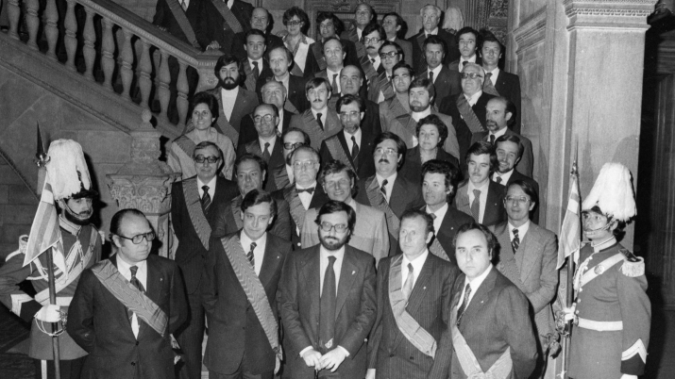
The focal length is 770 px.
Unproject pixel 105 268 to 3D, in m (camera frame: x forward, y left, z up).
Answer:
(4.67, 1.42, -0.48)

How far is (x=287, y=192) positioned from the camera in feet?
19.9

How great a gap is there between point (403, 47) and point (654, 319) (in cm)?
472

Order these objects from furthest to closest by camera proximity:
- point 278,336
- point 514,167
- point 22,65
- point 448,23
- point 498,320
point 448,23 > point 22,65 > point 514,167 > point 278,336 > point 498,320

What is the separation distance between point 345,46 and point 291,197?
288cm

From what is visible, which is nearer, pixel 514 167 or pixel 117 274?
pixel 117 274

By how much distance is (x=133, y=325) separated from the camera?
4.71m

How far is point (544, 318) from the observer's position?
18.0 feet

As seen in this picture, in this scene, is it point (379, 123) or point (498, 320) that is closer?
point (498, 320)

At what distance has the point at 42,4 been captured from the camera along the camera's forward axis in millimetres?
10476

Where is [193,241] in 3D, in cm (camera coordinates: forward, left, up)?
(613, 116, -42)

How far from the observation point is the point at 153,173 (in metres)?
6.20

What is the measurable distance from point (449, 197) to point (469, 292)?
1371 millimetres

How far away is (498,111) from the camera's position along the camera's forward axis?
263 inches

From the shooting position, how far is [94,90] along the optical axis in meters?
7.99

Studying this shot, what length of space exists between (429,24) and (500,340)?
529cm

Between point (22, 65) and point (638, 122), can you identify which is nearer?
point (638, 122)

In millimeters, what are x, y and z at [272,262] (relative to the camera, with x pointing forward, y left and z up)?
(5196, 442, -497)

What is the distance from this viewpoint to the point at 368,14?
30.6 feet

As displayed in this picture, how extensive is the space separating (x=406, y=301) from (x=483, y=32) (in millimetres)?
4223

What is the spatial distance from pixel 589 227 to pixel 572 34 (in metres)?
1.86

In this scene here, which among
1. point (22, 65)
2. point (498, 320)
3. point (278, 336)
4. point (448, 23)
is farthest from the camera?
point (448, 23)

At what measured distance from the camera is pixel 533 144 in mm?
6868
